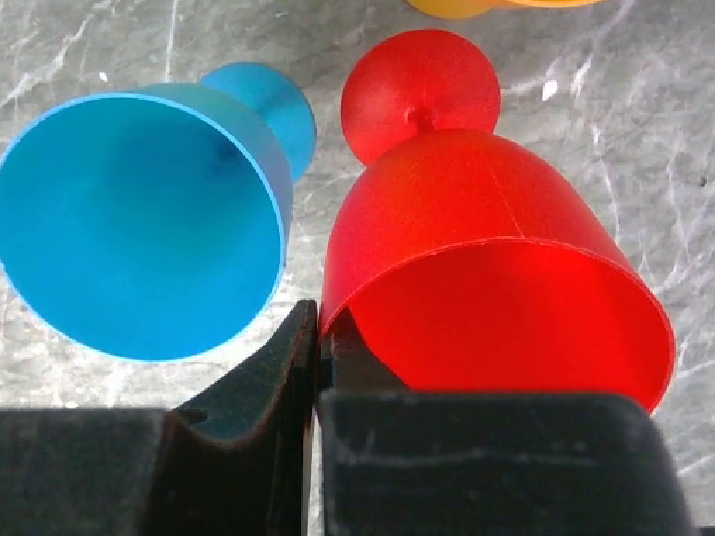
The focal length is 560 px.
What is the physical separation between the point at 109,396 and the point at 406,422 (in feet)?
1.274

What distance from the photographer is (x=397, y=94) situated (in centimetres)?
24.8

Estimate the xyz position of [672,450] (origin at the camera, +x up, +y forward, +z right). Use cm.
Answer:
(-12.5, 38.5, 21.5)

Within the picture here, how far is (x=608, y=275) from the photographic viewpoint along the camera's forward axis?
15.4 centimetres

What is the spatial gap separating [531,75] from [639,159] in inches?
3.11

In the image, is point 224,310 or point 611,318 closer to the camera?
point 611,318

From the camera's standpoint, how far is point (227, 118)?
14.9 cm

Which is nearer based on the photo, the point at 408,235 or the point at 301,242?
the point at 408,235

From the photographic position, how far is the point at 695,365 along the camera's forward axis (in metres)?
0.358

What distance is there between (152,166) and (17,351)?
0.728 ft

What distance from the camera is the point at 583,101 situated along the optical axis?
0.296 m

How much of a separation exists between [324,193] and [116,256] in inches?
5.66

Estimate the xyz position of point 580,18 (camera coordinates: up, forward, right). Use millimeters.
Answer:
(128, 280, 115)

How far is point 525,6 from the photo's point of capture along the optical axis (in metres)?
0.130

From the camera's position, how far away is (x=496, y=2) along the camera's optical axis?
137 mm

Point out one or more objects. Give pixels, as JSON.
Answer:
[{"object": "red wine glass", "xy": [490, 263]}]

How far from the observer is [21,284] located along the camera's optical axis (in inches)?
6.35

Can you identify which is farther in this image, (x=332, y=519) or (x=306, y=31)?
(x=306, y=31)
